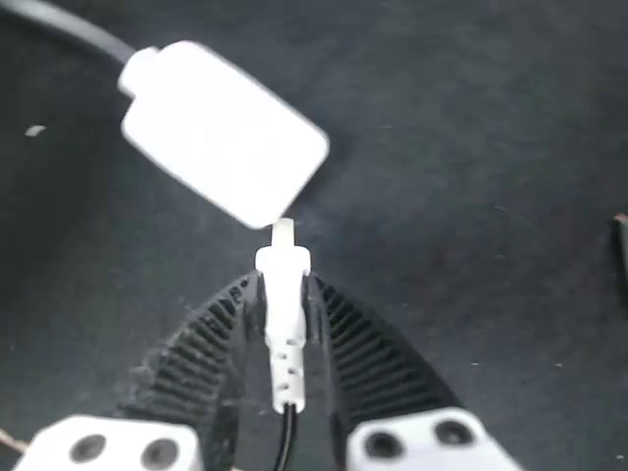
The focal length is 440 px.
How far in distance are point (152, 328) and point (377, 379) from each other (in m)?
0.110

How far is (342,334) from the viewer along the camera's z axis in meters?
0.101

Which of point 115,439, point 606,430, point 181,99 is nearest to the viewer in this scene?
point 115,439

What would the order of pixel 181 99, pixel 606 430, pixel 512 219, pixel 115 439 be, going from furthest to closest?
pixel 606 430 → pixel 512 219 → pixel 181 99 → pixel 115 439

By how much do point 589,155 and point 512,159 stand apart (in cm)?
2.4

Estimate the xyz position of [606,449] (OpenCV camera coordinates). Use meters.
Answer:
(0.129, 0.096, 0.192)

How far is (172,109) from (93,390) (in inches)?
4.92

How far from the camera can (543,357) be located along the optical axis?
17.2 centimetres

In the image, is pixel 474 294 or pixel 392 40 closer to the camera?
pixel 392 40

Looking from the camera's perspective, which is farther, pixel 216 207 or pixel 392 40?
pixel 216 207

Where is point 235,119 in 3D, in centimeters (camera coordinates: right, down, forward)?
(-2.0, -3.1, 12.4)

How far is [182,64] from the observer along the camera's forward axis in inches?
4.80

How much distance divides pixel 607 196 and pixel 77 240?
179mm

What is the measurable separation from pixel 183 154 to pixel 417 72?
0.235 feet

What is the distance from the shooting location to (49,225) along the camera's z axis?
0.504 ft

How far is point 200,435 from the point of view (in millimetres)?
74

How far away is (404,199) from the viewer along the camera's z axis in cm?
14.7

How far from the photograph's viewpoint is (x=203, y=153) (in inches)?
4.95

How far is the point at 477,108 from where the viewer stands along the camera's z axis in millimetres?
135

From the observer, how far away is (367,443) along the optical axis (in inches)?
2.85

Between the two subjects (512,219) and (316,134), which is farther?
(512,219)

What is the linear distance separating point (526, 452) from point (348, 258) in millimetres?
123

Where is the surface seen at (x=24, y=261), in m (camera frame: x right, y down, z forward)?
(-0.101, 0.011, 0.160)
